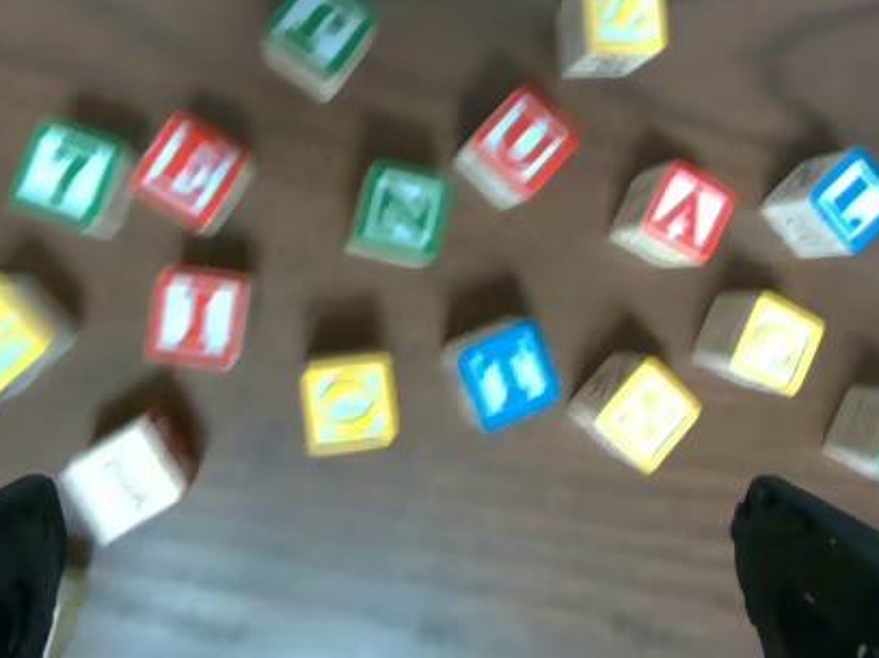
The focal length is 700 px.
The gap between the jaw tips and the cube at (521, 143) is about 18 centimeters.
From the fingertips, the distance to the block at (761, 335) comes to 22 centimeters.
